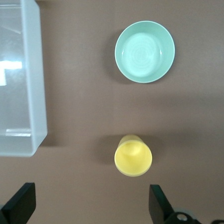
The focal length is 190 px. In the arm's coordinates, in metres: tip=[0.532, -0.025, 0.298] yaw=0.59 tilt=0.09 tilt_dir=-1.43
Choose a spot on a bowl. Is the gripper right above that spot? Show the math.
Bowl: at (144, 52)
Where the gripper would land: (105, 125)
Gap right in the picture: about 0.090 m
Gap up in the picture: about 0.165 m
Picture right, in the arm's axes = (cos(yaw), sin(yaw)) = (cos(0.59), sin(0.59)) = (0.831, 0.556)
Picture up, in the arm's axes = (-sin(yaw), cos(yaw)) = (-0.556, 0.831)
Move = gap right * picture right + gap up * picture up = 0.090 * (0.831, 0.556) + 0.165 * (-0.556, 0.831) = (-0.017, 0.187) m
New position = tip + move = (0.532, -0.025) + (-0.017, 0.187) = (0.515, 0.162) m
Length of the move = sqrt((-0.017)^2 + 0.187^2) = 0.188 m
Lined up (within 0.02 m)? 0.188 >= 0.02, so no
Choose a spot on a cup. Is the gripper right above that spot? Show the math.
Cup: at (133, 157)
Where the gripper would land: (105, 125)
Gap right in the picture: about 0.064 m
Gap up in the picture: about -0.075 m
Picture right, in the arm's axes = (cos(yaw), sin(yaw)) = (cos(0.59), sin(0.59)) = (0.831, 0.556)
Picture up, in the arm's axes = (-sin(yaw), cos(yaw)) = (-0.556, 0.831)
Move = gap right * picture right + gap up * picture up = 0.064 * (0.831, 0.556) + (-0.075) * (-0.556, 0.831) = (0.095, -0.027) m
New position = tip + move = (0.532, -0.025) + (0.095, -0.027) = (0.627, -0.052) m
Length of the move = sqrt(0.095^2 + (-0.027)^2) = 0.099 m
Lined up (within 0.02 m)? 0.099 >= 0.02, so no
